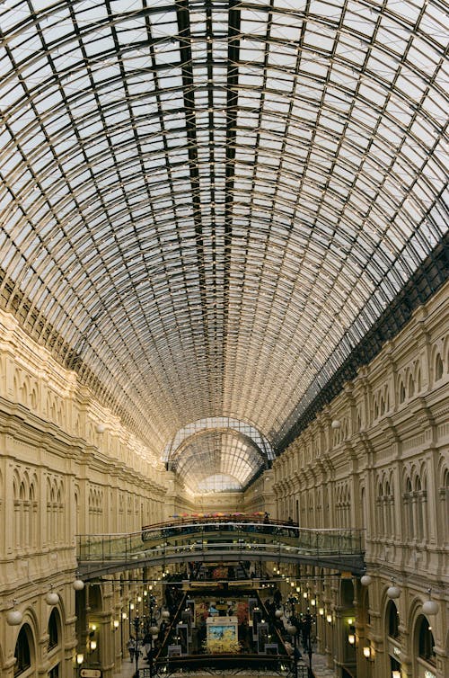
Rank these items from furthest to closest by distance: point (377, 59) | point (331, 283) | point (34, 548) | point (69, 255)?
point (331, 283) > point (69, 255) > point (34, 548) > point (377, 59)

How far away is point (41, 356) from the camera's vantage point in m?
47.0

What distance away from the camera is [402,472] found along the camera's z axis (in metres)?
41.8

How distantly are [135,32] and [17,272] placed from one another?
13.8 meters

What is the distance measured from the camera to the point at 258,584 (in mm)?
64938

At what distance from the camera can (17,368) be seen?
4141 cm

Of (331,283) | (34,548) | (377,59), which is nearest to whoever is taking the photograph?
(377,59)

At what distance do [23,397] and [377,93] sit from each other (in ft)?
69.9

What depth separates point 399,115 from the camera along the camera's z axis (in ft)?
124

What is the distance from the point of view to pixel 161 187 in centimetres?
5403

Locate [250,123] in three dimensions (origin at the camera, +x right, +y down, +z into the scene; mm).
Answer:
(1336, -11226, 47031)

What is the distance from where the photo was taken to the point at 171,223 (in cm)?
5981

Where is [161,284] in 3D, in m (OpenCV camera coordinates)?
(-5.04, -4.33, 71.75)

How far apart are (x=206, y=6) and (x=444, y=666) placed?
26559 millimetres

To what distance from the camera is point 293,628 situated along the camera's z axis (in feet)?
201

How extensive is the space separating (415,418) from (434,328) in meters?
4.12

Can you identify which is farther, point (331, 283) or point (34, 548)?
point (331, 283)

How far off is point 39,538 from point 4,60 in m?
22.4

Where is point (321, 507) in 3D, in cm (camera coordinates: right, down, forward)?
(781, 1349, 7219)

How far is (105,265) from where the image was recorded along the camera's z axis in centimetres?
5875

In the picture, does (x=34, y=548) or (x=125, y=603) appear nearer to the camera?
(x=34, y=548)

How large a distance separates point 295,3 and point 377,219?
1535 cm

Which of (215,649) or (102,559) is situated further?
(102,559)
